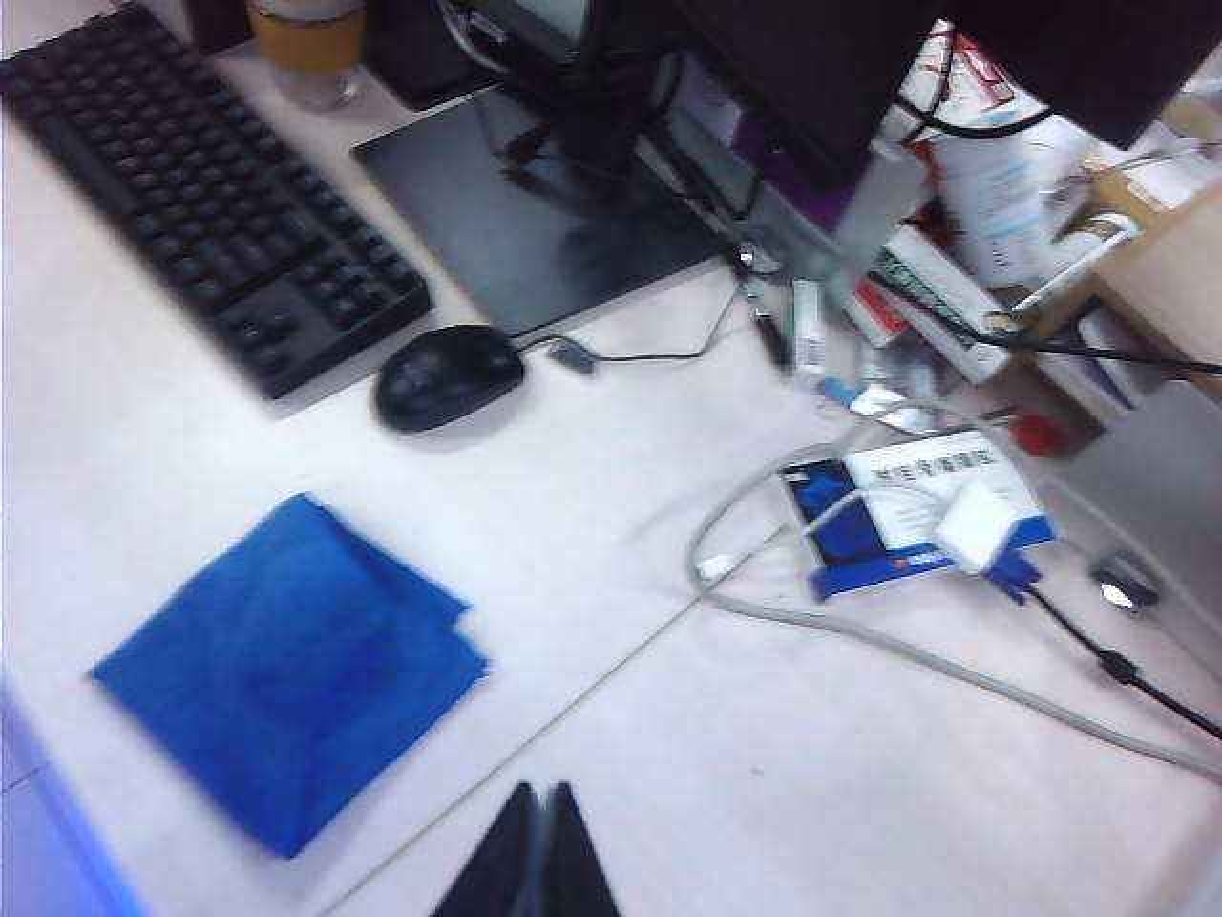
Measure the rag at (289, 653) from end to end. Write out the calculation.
Real size ~ 15.8 cm
Endpoints: (206, 566), (392, 763)
Size in pixels = sqrt((392 - 206)**2 + (763 - 566)**2) = 271 px
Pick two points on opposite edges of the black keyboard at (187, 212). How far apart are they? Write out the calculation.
Real size ~ 13.6 cm
Endpoints: (138, 257), (275, 133)
Size in pixels = sqrt((275 - 138)**2 + (257 - 133)**2) = 185 px
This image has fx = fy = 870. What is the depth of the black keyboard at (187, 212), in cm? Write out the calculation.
Distance = focal length * real size / size in pixels = 870 * 13.6 / 185 = 64.0 cm
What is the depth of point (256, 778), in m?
0.44
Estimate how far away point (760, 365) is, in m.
0.69
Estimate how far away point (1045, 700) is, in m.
0.58
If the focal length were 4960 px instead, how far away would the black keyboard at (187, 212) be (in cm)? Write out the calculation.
Distance = focal length * real size / size in pixels = 4960 * 13.6 / 185 = 364.6 cm
